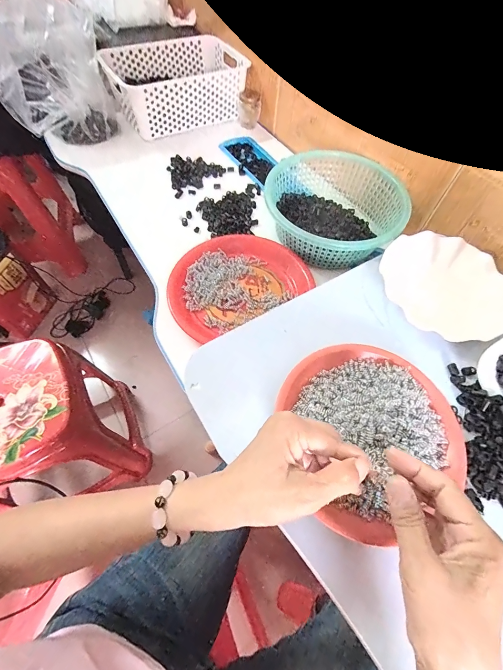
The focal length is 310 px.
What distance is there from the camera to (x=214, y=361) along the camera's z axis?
1.230 ft

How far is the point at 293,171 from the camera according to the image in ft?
1.869

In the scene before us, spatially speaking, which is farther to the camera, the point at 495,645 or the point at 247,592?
the point at 247,592

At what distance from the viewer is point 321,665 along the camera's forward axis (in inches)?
13.90

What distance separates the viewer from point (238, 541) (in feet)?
1.456

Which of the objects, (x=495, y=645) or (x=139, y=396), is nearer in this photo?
(x=495, y=645)

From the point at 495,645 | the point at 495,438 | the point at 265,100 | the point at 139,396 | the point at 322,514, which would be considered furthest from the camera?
the point at 139,396

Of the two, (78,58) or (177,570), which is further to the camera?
(78,58)

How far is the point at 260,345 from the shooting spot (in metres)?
0.396

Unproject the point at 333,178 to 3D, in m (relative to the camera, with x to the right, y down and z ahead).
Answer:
(0.156, -0.299, 0.587)

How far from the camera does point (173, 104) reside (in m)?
0.657

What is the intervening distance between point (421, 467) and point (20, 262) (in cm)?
119.0

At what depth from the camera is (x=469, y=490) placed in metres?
0.321

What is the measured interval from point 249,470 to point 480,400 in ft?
0.975

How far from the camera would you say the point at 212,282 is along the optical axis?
505 mm

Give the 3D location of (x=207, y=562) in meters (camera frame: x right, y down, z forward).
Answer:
(-0.059, 0.302, 0.409)

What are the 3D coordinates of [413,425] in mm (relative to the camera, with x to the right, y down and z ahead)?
(170, 95, 323)

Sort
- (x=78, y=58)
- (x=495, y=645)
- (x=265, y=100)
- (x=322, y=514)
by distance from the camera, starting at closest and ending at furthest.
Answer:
1. (x=495, y=645)
2. (x=322, y=514)
3. (x=78, y=58)
4. (x=265, y=100)

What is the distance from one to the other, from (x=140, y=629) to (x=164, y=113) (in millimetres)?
871

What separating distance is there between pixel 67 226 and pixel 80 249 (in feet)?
0.584

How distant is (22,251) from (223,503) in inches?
45.17

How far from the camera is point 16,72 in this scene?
56.8 cm

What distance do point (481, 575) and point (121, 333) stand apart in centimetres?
112.4
